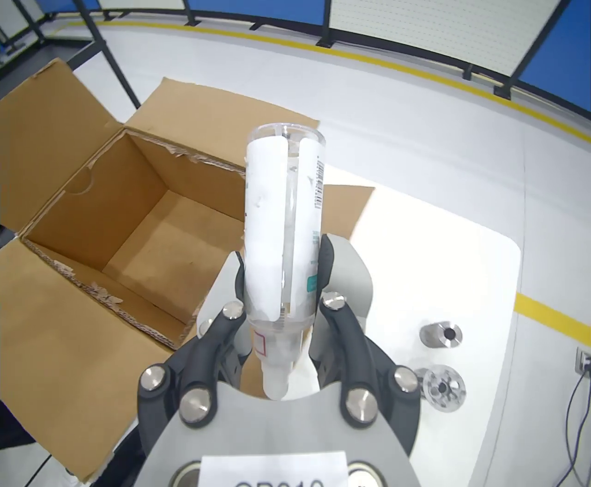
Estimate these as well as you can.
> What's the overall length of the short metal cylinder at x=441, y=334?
0.06 m.
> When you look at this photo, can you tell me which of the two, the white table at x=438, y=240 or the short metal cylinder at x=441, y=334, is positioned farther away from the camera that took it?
The white table.
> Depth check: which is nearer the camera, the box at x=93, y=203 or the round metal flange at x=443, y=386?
The round metal flange.
